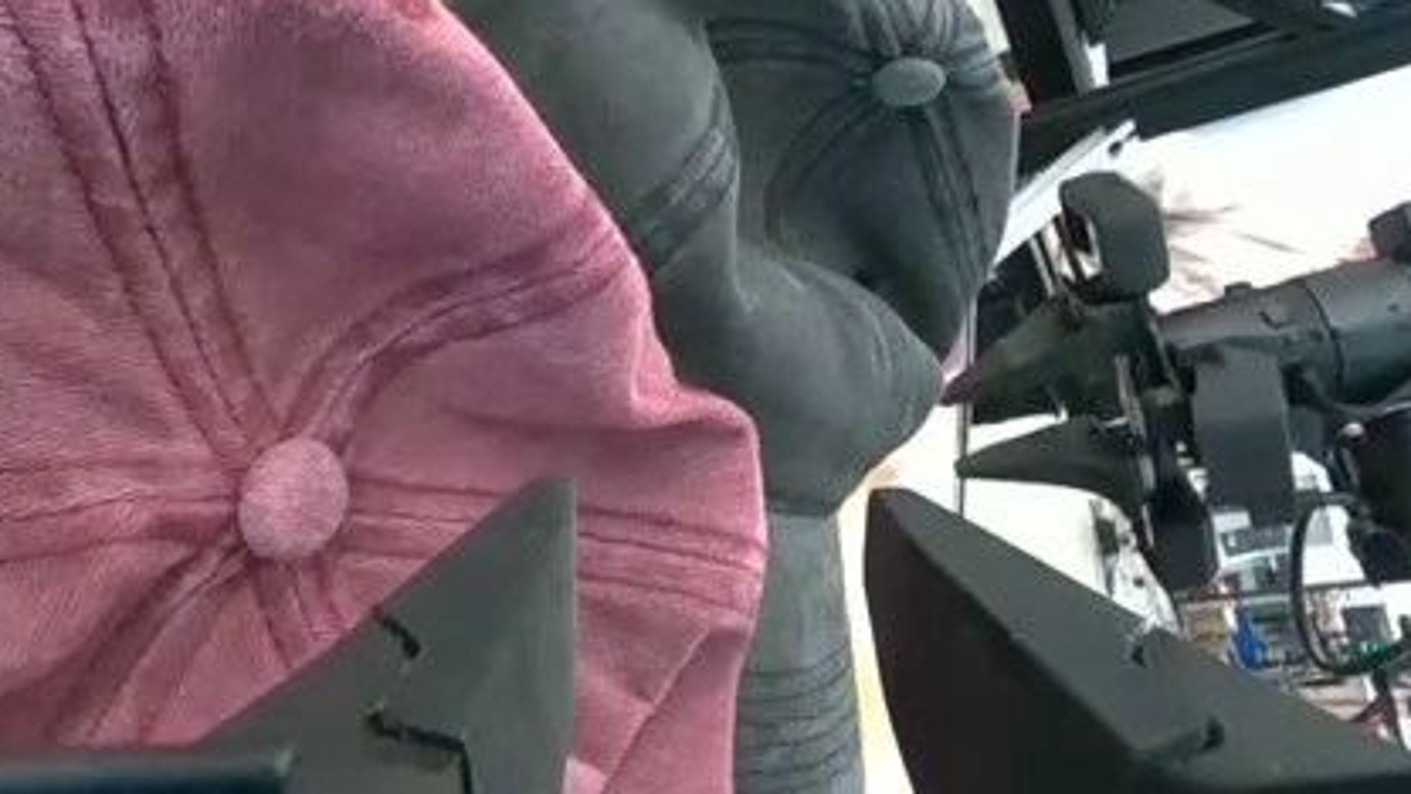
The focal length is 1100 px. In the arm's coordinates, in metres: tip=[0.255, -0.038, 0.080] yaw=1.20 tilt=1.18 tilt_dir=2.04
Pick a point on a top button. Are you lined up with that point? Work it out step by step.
Top button: pixel (293, 500)
Spot straight below the gripper: (290, 595)
Gap right in the picture ≈ -0.006 m
Gap up in the picture ≈ 0.010 m
Picture right, in the arm's axes = (cos(yaw), sin(yaw)) = (cos(1.20), sin(1.20)) = (0.362, 0.932)
Picture up, in the arm's axes = (-sin(yaw), cos(yaw)) = (-0.932, 0.362)
Move = gap right × picture right + gap up × picture up = -0.006 × (0.362, 0.932) + 0.010 × (-0.932, 0.362) = (-0.011, -0.002) m
Goal = tip + move = (0.255, -0.038) + (-0.011, -0.002) = (0.244, -0.040) m
Distance to move = √((-0.011)² + (-0.002)²) = 0.011 m
Lined up (within 0.02 m)? 0.011 < 0.02, so yes
